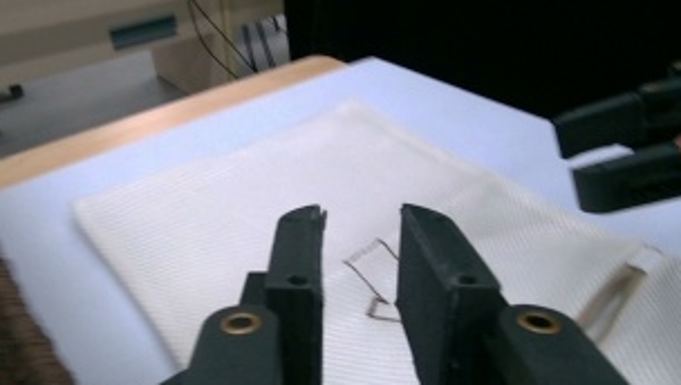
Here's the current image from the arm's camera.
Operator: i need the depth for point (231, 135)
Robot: 465 millimetres
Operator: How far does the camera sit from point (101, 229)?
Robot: 343 millimetres
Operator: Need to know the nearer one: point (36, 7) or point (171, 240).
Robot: point (171, 240)
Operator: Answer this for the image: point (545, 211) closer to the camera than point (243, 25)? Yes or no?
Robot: yes
